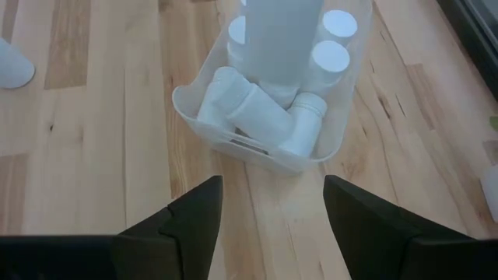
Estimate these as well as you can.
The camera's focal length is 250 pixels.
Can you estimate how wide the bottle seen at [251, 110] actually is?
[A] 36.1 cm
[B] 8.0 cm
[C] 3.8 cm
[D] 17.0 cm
C

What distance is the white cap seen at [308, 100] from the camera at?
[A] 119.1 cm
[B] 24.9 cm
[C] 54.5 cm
B

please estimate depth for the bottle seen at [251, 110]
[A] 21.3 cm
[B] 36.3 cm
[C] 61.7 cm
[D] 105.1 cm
A

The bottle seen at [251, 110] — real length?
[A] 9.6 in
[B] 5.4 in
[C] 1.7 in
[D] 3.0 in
D

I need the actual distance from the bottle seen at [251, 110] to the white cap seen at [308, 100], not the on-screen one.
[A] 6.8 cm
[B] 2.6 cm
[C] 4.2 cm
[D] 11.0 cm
A

